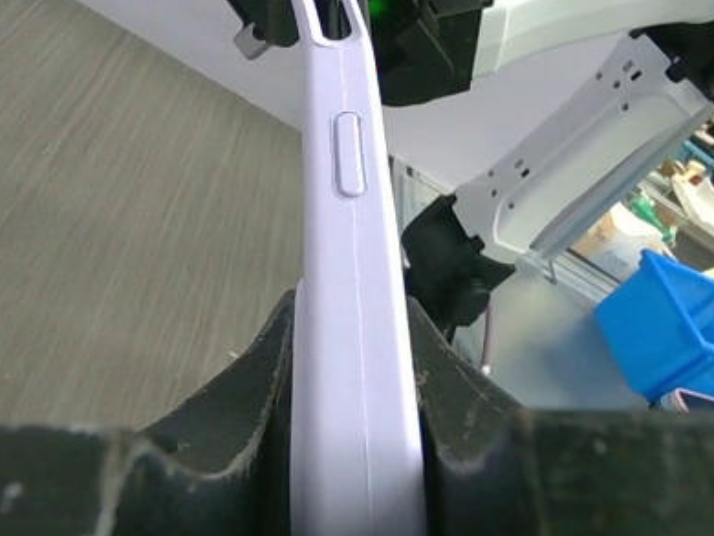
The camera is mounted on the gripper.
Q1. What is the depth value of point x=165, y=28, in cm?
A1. About 76.5 cm.

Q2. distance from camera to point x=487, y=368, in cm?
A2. About 71.9 cm.

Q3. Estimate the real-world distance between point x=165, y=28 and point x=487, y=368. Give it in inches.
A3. About 19.5 in.

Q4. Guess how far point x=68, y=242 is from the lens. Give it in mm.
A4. About 526 mm.

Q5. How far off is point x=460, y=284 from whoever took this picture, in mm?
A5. About 577 mm.

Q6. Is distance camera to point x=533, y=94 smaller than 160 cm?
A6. Yes.

